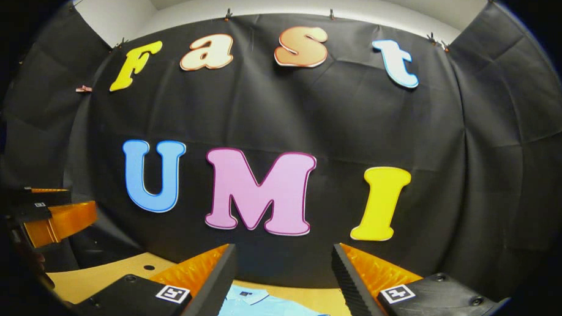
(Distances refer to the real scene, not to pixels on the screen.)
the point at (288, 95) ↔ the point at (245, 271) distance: 29.0 in
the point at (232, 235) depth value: 24.0 in
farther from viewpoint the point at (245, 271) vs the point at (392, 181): The point at (245, 271)
